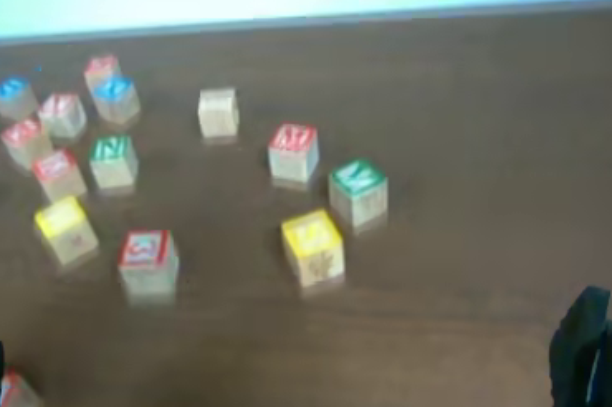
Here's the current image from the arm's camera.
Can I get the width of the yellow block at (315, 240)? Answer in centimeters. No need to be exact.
3
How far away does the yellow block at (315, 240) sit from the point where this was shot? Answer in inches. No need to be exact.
13
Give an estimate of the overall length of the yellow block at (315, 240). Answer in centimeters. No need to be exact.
5
